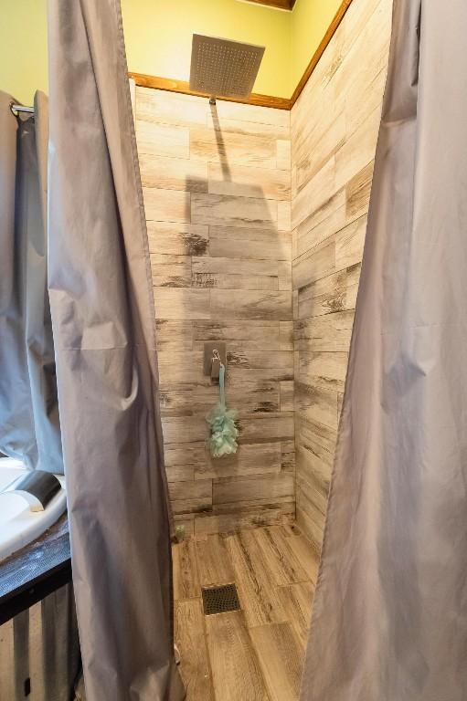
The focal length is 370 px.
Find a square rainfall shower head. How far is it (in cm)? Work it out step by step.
Position in the image: (224, 67)
Opposite edges: (191, 62), (257, 71)
Span in the image = sqrt((257 - 191)**2 + (71 - 62)**2) = 67 px
Physical span ~ 28.1 cm
Depth = focal length * physical span / span in the image = 370 * 28.1 / 67 = 155.2 cm
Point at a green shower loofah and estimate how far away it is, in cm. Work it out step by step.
Position in the image: (222, 424)
Opposite edges: (221, 363), (221, 456)
Span in the image = 456 - 363 = 93 px
Physical span ~ 44.9 cm
Depth = focal length * physical span / span in the image = 370 * 44.9 / 93 = 178.6 cm
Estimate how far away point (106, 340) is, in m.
0.97
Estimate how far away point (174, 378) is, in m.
1.84
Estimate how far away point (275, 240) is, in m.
1.94
